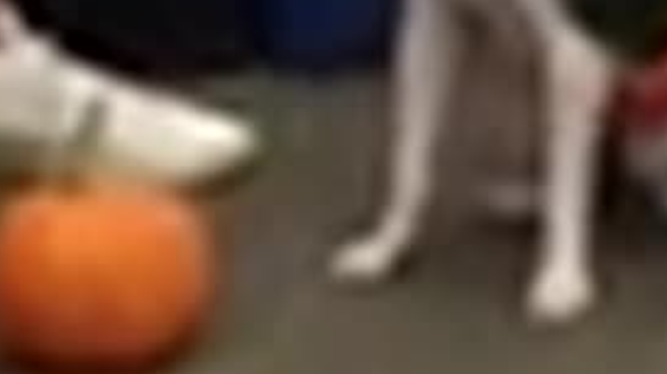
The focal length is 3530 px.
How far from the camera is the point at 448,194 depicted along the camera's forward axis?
2063 mm

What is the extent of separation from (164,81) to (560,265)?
0.50 metres

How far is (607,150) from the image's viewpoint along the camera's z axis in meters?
1.98

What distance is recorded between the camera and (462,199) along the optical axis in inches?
81.1

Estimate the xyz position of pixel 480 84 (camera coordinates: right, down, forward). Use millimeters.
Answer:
(83, -58, 1993)

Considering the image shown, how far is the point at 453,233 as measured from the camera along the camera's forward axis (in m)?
2.02

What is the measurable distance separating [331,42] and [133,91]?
0.22 m

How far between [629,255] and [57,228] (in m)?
0.39

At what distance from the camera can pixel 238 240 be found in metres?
2.00

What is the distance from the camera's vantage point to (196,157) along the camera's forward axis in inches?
82.4

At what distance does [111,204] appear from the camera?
174cm

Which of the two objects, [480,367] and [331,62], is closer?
[480,367]

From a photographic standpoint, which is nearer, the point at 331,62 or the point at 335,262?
the point at 335,262

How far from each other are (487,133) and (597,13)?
18 cm

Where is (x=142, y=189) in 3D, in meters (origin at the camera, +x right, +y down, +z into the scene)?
(-0.10, 0.00, 1.89)

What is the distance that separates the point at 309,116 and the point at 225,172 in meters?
0.15

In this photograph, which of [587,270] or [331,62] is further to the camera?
[331,62]

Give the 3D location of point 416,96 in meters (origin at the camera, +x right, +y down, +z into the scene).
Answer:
(0.05, -0.05, 1.93)

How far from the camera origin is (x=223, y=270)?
6.38 feet

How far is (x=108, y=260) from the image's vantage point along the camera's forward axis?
172 centimetres

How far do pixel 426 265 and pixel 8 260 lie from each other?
0.30m
